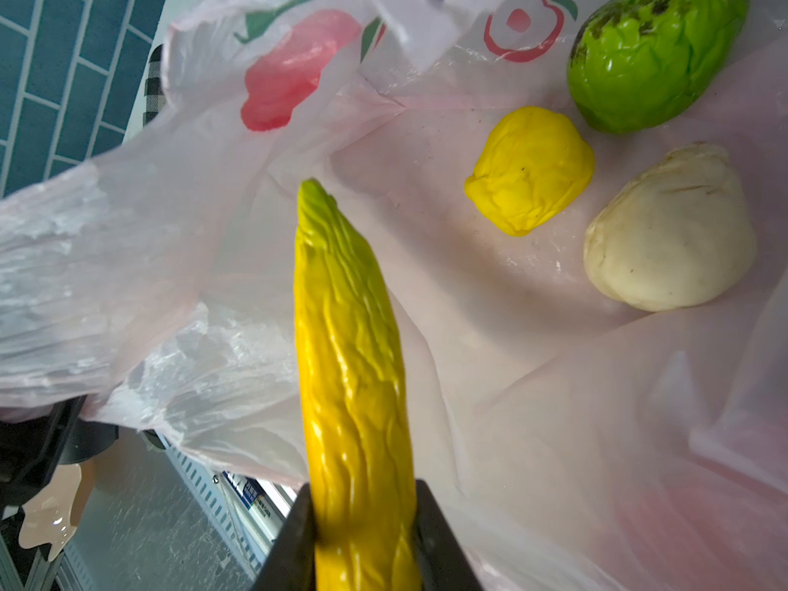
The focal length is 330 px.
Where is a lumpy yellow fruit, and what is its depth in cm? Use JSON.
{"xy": [530, 168], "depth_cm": 17.8}
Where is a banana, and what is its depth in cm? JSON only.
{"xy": [346, 333], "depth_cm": 7.4}
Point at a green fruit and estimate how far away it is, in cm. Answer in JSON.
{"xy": [645, 60], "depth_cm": 14.2}
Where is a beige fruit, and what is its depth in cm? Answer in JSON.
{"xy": [672, 229], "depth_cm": 15.9}
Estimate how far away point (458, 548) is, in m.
0.069
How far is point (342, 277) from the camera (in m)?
0.077
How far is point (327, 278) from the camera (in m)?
0.077
